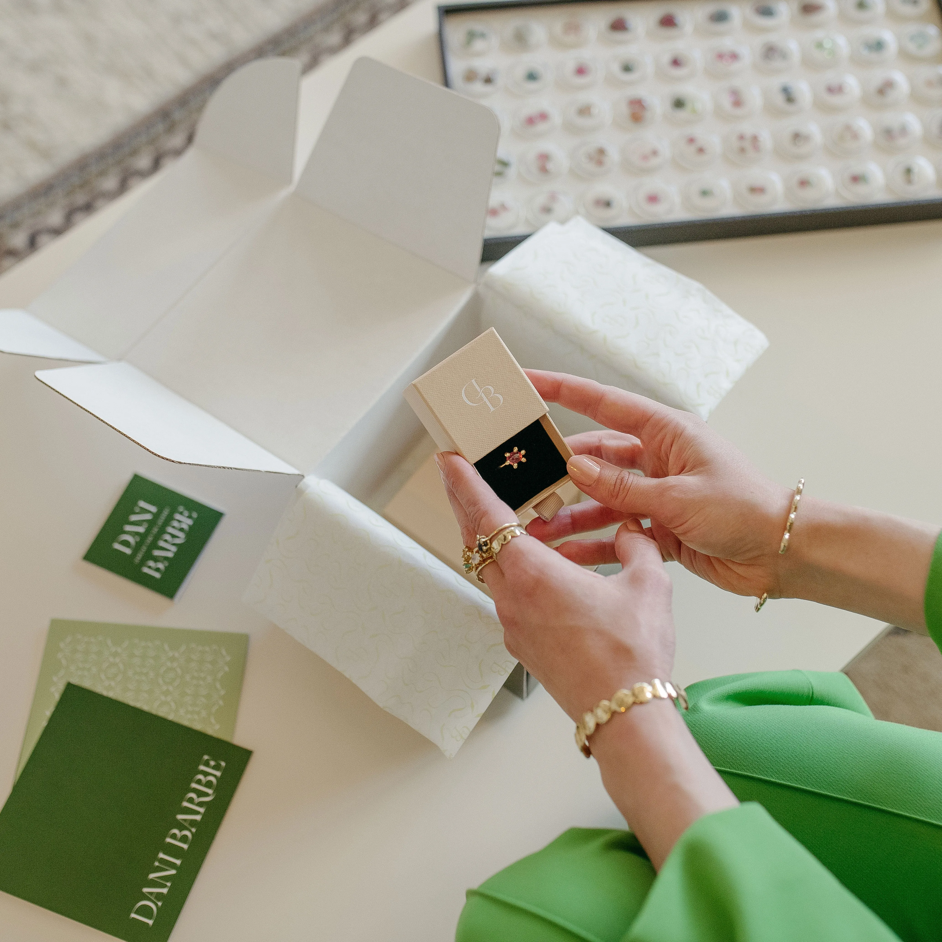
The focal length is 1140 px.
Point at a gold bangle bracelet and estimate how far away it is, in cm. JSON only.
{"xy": [786, 533], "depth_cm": 48.2}
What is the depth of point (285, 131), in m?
0.570
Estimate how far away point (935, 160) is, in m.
0.664
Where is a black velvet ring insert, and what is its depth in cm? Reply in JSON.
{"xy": [526, 469], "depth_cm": 51.0}
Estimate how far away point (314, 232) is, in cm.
58.0
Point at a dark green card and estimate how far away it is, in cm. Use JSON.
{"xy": [153, 536], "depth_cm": 58.0}
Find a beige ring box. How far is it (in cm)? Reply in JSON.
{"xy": [495, 423], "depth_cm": 49.9}
